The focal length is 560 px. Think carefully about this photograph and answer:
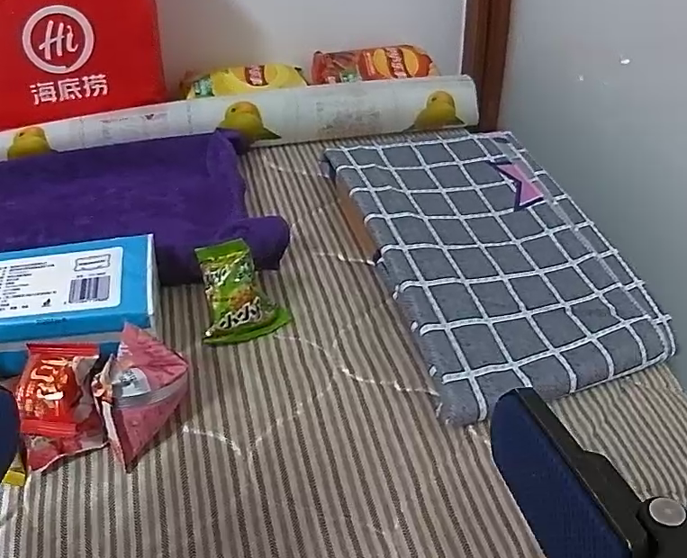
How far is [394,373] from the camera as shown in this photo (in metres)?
0.400

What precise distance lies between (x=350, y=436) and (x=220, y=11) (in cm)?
57.8

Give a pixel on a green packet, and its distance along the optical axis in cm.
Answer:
(237, 293), 39.4 cm

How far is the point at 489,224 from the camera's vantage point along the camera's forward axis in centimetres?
50.3

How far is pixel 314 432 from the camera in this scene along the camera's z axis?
1.175 ft

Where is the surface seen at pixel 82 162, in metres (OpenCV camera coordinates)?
(-0.287, -0.127, 0.554)

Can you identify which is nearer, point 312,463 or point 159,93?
point 312,463

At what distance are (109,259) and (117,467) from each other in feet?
0.507

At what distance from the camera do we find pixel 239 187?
51.5 cm

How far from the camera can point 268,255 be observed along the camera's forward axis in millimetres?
460

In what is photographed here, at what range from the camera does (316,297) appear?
0.458m

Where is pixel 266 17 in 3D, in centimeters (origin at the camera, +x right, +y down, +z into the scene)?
(-9.7, -35.6, 69.1)

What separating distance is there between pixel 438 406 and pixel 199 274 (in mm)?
221

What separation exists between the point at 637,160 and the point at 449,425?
396mm

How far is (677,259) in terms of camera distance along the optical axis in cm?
51.9

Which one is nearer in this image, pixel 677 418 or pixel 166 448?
pixel 166 448

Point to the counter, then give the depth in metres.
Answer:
[246,518], 0.309 metres

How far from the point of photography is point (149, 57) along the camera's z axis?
0.564 meters

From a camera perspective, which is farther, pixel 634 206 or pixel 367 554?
pixel 634 206
